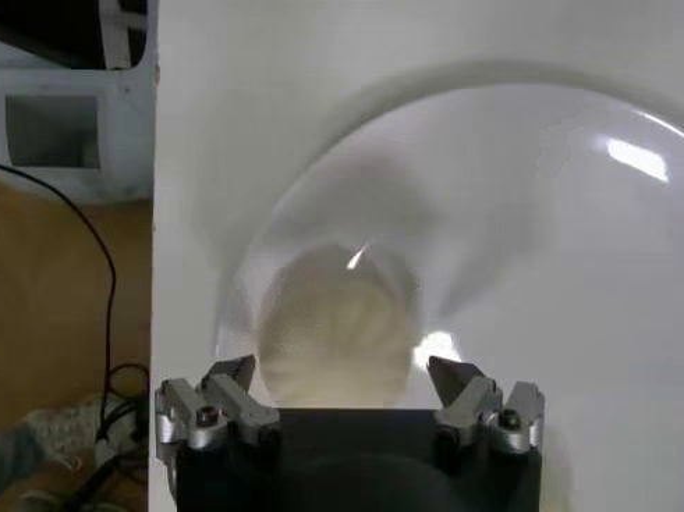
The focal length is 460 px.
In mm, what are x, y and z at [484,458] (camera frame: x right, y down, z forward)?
(45, 64, 146)

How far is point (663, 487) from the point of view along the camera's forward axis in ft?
0.887

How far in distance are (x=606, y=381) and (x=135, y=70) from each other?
2.630ft

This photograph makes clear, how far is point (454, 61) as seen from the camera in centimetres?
26.8

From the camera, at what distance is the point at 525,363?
26.9 cm

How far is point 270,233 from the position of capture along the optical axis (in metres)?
0.243

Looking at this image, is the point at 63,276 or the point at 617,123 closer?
the point at 617,123

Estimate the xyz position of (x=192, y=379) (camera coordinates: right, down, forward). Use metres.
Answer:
(-0.091, 0.075, 0.273)

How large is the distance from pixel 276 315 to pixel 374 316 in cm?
4.9

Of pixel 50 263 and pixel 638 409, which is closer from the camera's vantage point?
pixel 638 409

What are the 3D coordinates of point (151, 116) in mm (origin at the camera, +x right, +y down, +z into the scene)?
(-329, -241, 769)

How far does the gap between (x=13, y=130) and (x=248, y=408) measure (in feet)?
2.852

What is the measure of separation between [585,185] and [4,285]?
118.1cm

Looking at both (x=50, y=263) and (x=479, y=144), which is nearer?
(x=479, y=144)

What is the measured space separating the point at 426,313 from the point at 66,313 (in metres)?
1.007

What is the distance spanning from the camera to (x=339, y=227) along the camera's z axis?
0.835 ft

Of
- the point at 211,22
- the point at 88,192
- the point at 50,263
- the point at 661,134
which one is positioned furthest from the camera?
the point at 50,263

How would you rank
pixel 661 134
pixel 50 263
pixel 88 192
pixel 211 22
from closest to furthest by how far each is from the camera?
pixel 661 134
pixel 211 22
pixel 88 192
pixel 50 263

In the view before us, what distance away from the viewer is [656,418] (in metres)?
0.269

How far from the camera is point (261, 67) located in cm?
26.9

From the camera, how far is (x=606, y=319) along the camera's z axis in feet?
0.876

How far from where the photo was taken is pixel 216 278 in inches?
10.71

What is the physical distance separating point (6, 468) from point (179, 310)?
2.851 feet
